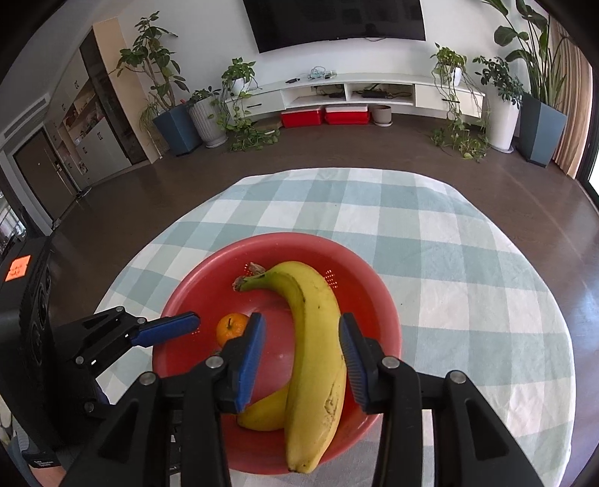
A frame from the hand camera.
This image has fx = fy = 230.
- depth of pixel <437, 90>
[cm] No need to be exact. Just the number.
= 111
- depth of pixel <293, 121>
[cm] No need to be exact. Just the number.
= 182
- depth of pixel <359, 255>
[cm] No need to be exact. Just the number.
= 25
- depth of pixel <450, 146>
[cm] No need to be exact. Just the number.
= 127
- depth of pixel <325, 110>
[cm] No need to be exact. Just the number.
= 175
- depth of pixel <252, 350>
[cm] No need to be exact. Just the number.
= 8
